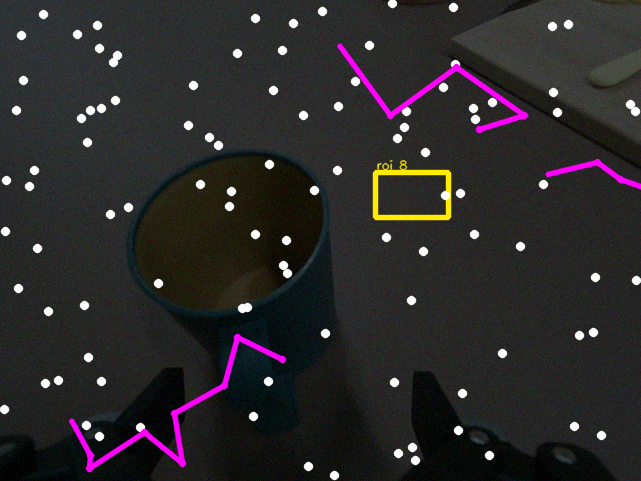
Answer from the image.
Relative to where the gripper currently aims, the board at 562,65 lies 21.5 centimeters to the right and 20.1 centimeters up.
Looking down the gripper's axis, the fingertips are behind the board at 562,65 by 18.5 centimeters.
